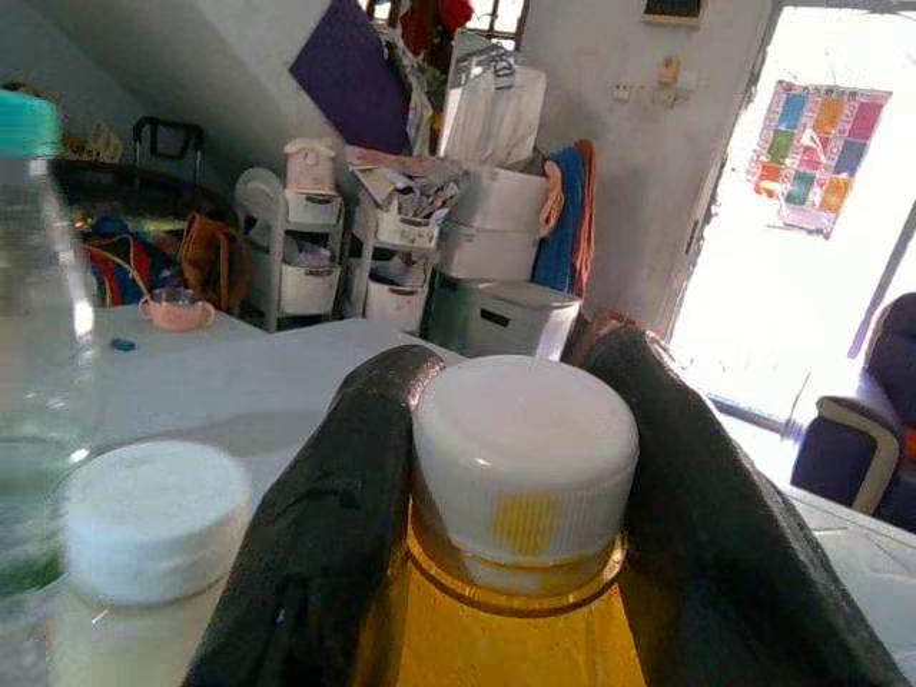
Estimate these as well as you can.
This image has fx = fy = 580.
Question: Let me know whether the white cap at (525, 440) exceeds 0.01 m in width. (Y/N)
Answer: Y

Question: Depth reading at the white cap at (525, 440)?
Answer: 0.067 m

